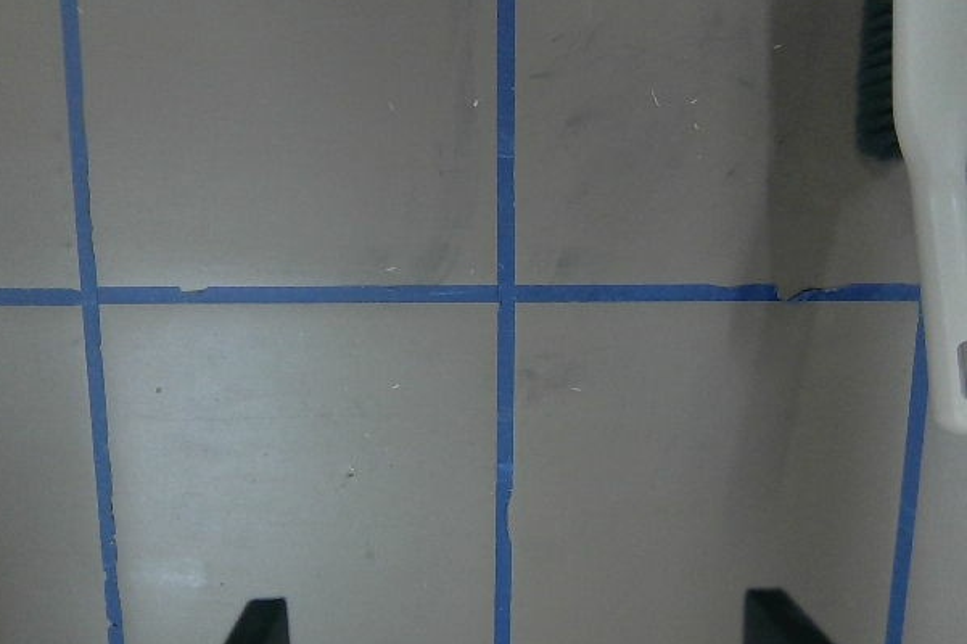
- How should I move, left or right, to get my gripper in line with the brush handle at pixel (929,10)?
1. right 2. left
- 1.
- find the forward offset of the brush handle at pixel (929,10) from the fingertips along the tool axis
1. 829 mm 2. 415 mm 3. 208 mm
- 3.
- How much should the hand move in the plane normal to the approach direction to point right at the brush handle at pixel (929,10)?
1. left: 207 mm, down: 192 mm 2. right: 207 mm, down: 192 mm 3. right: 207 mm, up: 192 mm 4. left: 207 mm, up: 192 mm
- 3.
